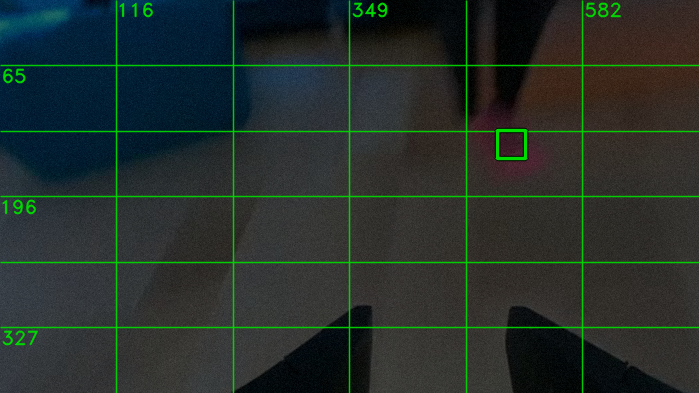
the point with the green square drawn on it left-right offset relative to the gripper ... Right: 37 millimetres
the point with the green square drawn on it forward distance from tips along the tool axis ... 106 millimetres
